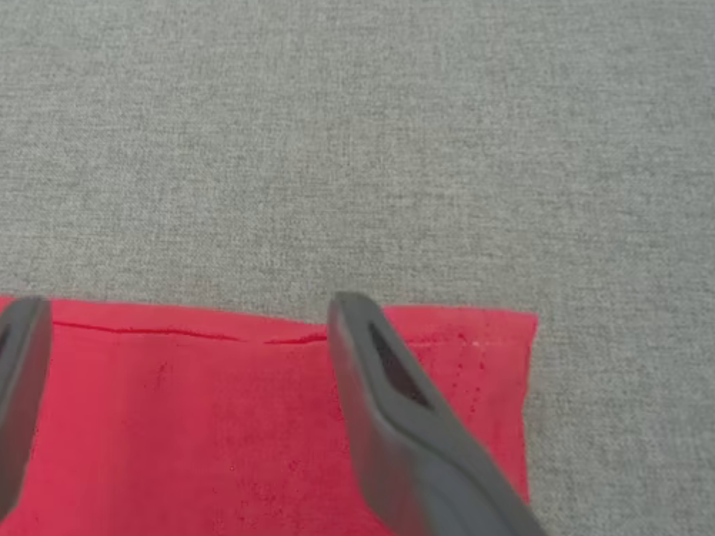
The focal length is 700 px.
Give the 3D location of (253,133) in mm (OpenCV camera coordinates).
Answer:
(-32, -41, 215)

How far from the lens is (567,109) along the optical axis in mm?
227

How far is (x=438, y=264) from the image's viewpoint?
19.8 cm

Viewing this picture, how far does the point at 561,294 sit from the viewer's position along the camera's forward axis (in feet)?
0.645

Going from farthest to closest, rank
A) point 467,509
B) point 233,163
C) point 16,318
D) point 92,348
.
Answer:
point 233,163 → point 92,348 → point 16,318 → point 467,509

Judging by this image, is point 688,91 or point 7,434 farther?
point 688,91

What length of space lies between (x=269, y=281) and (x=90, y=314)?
4.9 centimetres

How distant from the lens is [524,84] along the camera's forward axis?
0.757 ft

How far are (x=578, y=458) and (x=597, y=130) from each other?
0.323ft

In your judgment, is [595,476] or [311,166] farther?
[311,166]

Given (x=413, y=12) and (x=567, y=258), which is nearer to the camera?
(x=567, y=258)

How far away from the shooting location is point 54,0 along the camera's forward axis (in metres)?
0.243

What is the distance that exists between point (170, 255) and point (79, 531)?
0.078 m

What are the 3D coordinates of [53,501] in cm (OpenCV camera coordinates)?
(-7.3, 5.7, 15.7)

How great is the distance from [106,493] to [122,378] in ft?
0.095

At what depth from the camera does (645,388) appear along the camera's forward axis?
0.186 metres

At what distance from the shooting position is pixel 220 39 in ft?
0.773

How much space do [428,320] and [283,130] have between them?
75 mm

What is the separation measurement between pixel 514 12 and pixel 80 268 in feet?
0.535

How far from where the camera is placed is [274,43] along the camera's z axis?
23.5 cm

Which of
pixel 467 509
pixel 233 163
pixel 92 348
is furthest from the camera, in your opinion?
pixel 233 163

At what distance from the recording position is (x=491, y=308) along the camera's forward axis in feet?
0.626

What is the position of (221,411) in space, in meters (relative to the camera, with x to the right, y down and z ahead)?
(-0.033, 0.036, 0.170)
